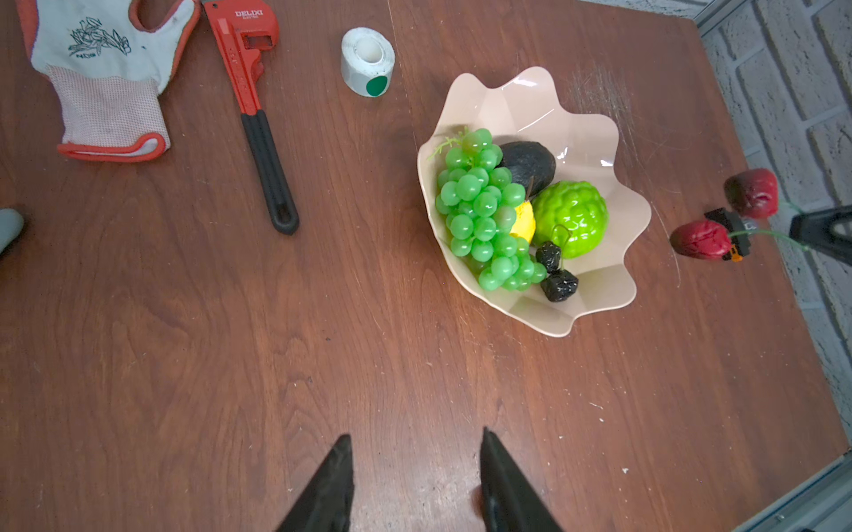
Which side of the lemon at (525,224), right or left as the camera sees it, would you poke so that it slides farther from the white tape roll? left
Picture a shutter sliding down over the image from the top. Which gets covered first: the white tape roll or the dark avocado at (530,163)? the white tape roll
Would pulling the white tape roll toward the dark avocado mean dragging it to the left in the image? no
